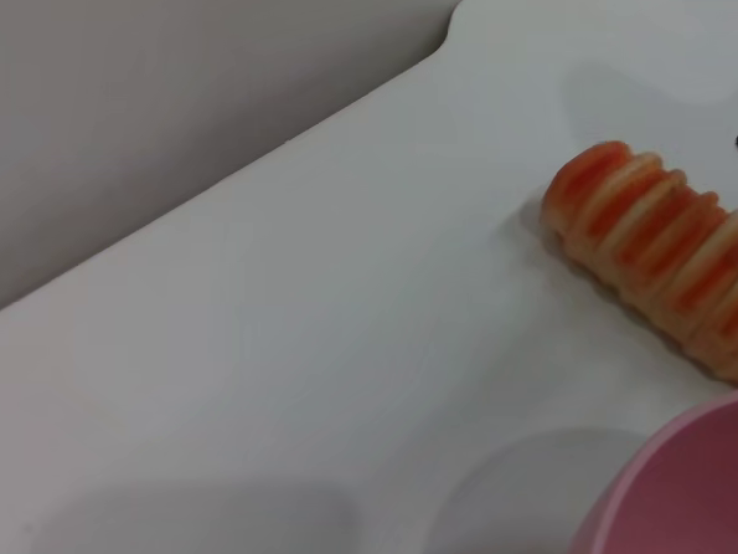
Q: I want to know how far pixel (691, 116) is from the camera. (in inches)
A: Approx. 16.0 in
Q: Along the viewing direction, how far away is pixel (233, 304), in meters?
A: Approx. 0.315 m
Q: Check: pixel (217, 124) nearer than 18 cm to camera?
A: No
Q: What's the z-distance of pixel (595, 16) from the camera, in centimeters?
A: Approx. 45.3 cm
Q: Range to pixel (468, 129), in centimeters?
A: Approx. 38.8 cm
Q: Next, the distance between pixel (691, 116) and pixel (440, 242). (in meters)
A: Approx. 0.166 m
